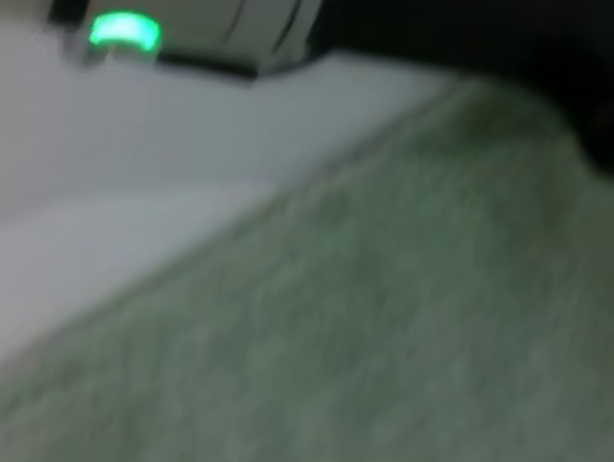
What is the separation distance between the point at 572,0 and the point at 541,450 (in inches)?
4.24

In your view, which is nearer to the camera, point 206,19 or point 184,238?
point 206,19

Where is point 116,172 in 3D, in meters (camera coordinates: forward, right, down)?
(0.323, -0.053, -0.017)

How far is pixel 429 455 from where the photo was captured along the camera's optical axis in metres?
0.272

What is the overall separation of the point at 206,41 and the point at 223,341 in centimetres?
9.6

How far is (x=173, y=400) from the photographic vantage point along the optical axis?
0.947ft

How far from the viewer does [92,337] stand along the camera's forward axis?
299 mm

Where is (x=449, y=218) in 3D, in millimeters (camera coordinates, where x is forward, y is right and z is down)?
(294, 38, -3)

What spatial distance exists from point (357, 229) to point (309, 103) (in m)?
0.044

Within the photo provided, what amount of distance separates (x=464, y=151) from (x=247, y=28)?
9.9 cm

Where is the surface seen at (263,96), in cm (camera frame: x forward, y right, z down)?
(32.4, -1.2, -3.9)

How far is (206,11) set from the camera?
0.703ft

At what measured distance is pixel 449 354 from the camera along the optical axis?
281 mm

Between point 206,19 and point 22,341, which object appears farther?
point 22,341

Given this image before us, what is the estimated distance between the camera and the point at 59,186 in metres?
0.324

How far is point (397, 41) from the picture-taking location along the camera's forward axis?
0.232 metres

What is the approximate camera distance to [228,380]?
28.8cm

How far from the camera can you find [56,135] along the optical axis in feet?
1.084

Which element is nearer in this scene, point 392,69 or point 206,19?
point 206,19

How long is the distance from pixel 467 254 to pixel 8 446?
0.126 m

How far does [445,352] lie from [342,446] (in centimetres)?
3.5
